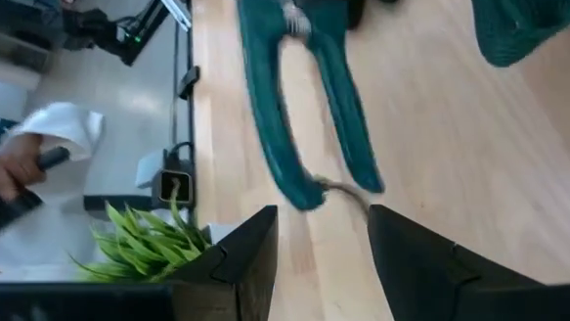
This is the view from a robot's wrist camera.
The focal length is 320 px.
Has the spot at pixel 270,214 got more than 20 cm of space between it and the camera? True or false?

False.

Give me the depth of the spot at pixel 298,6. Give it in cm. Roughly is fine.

About 14 cm.

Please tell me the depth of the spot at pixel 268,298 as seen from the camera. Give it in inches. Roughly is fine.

Looks like 3 in.

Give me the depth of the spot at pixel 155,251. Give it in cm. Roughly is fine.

The spot at pixel 155,251 sits about 24 cm away.

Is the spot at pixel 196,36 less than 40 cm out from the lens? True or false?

False.

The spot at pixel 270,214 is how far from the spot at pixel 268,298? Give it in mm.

Approximately 23 mm.

